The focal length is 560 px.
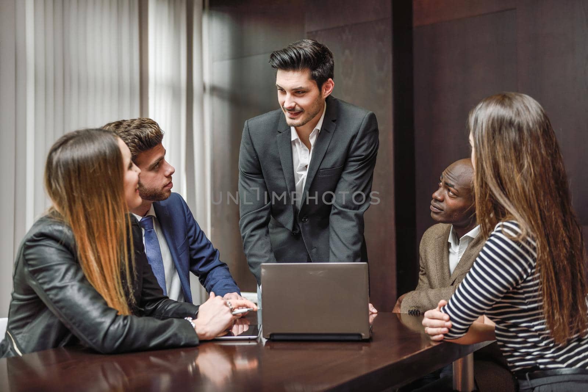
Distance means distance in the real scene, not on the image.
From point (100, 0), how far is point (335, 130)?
249cm

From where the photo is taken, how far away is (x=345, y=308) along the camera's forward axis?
1420mm

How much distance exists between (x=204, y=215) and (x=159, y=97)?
107cm

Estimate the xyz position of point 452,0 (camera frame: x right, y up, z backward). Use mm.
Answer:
(1091, 1344, -3844)

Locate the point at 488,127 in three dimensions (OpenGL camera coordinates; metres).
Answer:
(0.48, 0.17, -1.37)

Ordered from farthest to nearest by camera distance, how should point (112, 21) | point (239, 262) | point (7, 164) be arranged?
point (239, 262), point (112, 21), point (7, 164)

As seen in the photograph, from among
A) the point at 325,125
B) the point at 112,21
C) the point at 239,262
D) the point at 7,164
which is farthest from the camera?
the point at 239,262

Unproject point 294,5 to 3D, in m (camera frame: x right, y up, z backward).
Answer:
(0.00, 1.56, -4.56)

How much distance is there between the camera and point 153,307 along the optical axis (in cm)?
175

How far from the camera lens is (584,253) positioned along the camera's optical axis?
145 cm

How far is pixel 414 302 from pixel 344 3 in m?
2.45

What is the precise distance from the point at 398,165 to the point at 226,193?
65.8 inches

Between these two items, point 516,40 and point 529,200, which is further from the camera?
point 516,40

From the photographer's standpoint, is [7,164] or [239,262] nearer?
[7,164]

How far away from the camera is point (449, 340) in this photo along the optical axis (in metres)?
1.46

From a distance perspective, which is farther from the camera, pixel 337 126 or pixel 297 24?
pixel 297 24

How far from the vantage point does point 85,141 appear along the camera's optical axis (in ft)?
4.72

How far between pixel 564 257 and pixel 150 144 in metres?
1.54

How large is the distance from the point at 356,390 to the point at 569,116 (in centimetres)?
292

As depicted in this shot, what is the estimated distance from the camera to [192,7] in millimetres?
4797

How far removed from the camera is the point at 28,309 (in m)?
1.43

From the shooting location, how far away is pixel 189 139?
4793 mm

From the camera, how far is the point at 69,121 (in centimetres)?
384
